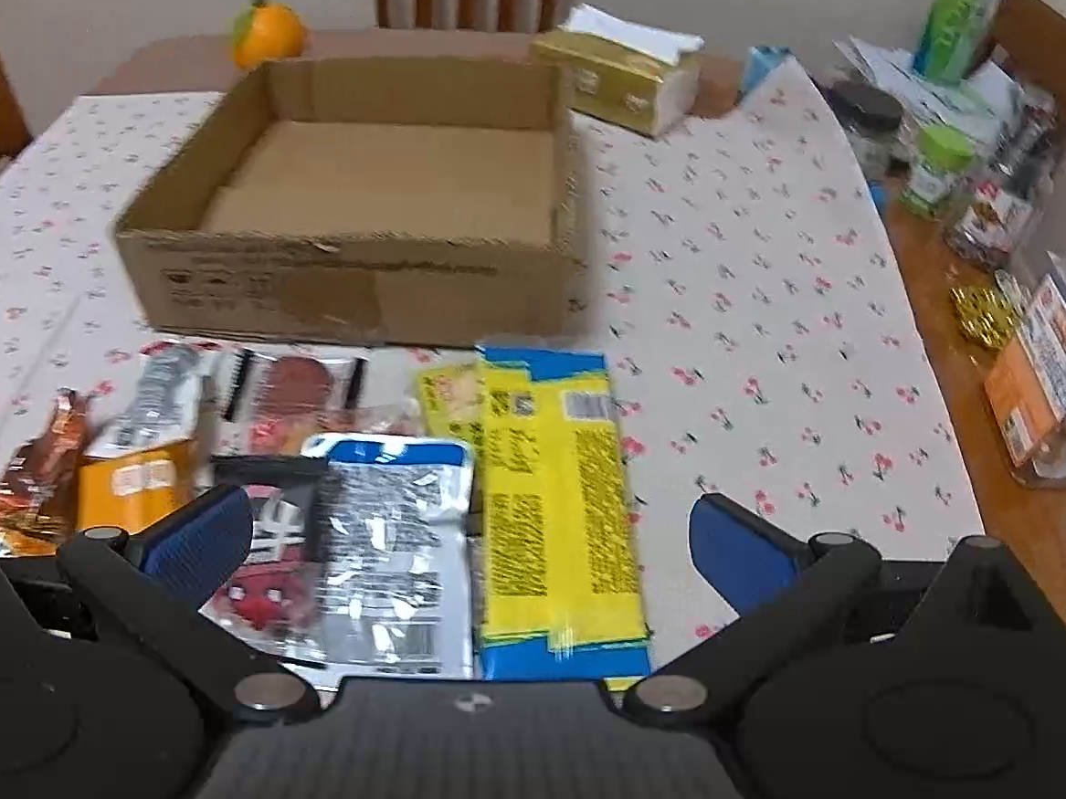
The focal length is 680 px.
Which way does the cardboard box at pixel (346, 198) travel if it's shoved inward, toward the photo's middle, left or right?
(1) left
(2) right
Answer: 2
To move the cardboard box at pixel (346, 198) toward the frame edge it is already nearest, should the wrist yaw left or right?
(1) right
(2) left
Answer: 1
